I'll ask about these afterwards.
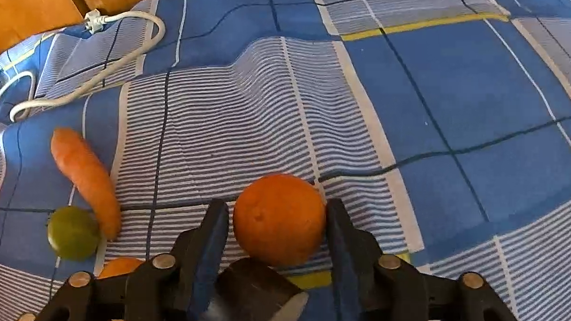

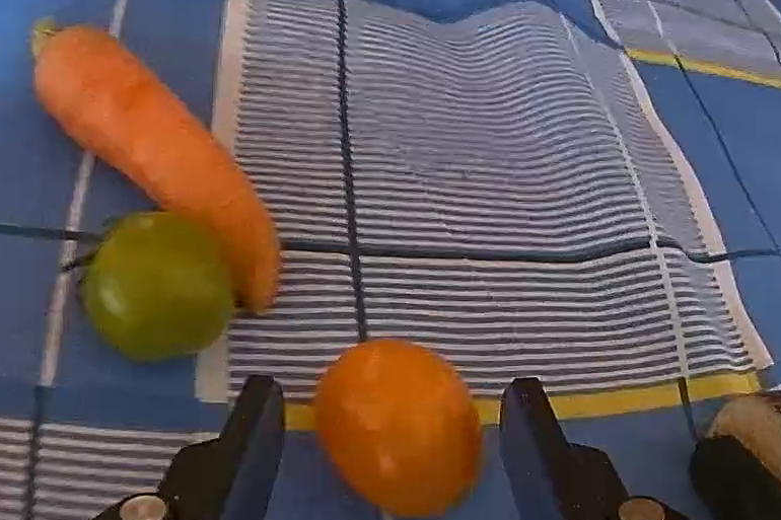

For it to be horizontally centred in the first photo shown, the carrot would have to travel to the right.
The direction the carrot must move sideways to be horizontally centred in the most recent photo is right.
